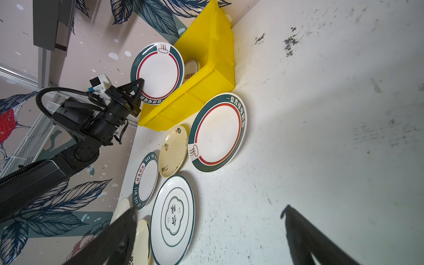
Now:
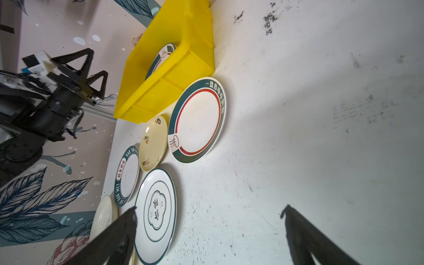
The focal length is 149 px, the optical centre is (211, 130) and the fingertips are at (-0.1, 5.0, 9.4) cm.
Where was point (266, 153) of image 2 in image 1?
[285, 168]
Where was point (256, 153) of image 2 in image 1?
[275, 168]
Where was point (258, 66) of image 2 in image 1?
[278, 85]
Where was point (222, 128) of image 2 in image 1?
[242, 141]
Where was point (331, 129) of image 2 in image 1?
[351, 149]
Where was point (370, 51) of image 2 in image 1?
[391, 77]
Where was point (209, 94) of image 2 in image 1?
[229, 108]
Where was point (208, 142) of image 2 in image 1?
[228, 153]
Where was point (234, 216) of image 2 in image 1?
[252, 227]
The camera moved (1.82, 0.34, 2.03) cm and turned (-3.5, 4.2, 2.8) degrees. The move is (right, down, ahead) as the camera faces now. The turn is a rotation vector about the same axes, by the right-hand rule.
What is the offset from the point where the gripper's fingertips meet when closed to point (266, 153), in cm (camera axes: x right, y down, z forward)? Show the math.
Same point in image 1: (285, 168)
Lens distortion: small
Corrected for the turn = (285, 168) rotated by (3.5, -4.2, -2.8) degrees = (272, 154)
Disparity in x = 272 - 266 = 6 px, too small to triangulate
Estimated depth ≈ 21.1 cm
Right of the camera ≈ 7.8 cm
Down from the camera ≈ 3.0 cm
Offset = (right, down, depth) - fingertips = (7.8, 3.0, 21.1) - (-0.1, 5.0, 9.4) = (7.9, -2.0, 11.7) cm
If I closed now, would that point be between the fingertips? no
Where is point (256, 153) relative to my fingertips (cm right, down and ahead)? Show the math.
Same point in image 1: (275, 168)
Lens distortion: small
Corrected for the turn = (275, 168) rotated by (3.5, -4.2, -2.8) degrees = (263, 155)
Disparity in x = 263 - 256 = 7 px, too small to triangulate
Estimated depth ≈ 22.1 cm
Right of the camera = (x - centre x) · depth / focal length = (256 - 211) · 22.1 / 149 = 6.7 cm
Down from the camera = (y - centre y) · depth / focal length = (153 - 130) · 22.1 / 149 = 3.4 cm
Offset = (right, down, depth) - fingertips = (6.7, 3.4, 22.1) - (-0.1, 5.0, 9.4) = (6.8, -1.6, 12.7) cm
If I closed now, would that point be between the fingertips? no
